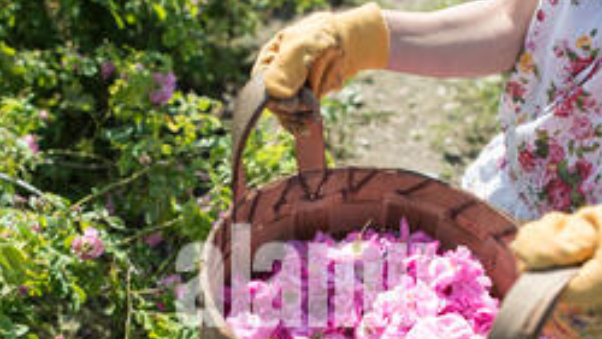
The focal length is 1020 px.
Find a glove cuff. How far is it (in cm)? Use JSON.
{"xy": [364, 39], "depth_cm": 122.1}
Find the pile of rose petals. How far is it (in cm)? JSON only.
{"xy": [381, 320], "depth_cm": 115.8}
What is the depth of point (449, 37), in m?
1.284
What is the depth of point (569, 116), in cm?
123.0
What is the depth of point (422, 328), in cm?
112.4
